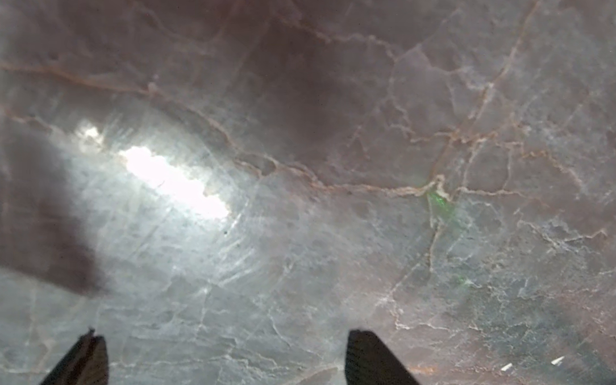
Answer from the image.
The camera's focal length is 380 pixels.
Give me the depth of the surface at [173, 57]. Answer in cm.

It's 6.8 centimeters away.

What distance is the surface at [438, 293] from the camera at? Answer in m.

Maybe 0.174 meters.

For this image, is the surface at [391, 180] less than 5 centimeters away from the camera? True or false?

False

